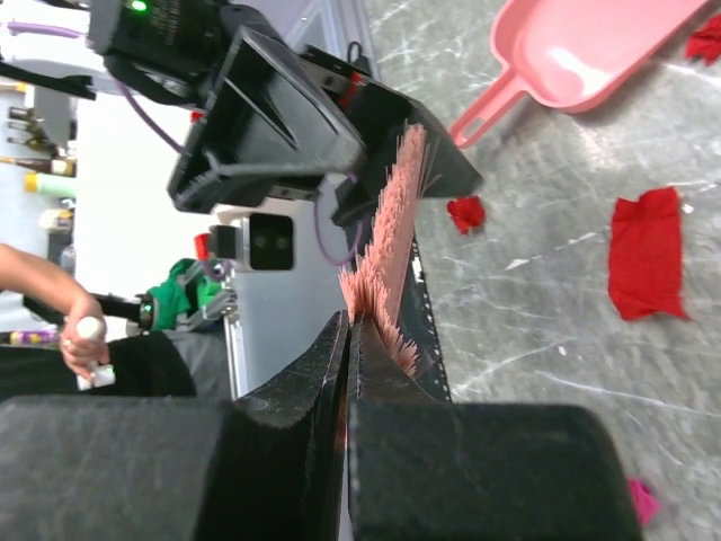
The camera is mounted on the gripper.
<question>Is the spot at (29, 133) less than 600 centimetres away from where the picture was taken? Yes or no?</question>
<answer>yes</answer>
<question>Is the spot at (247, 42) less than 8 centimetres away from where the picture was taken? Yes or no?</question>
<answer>no</answer>
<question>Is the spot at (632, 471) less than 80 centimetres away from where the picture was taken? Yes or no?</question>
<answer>yes</answer>
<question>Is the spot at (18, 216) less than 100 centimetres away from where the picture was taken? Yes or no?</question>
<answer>no</answer>
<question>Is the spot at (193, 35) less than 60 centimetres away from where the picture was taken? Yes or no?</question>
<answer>yes</answer>
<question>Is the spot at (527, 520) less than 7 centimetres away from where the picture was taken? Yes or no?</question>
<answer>yes</answer>
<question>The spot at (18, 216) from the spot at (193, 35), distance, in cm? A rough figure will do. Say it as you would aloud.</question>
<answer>two hundred fifty-seven centimetres</answer>
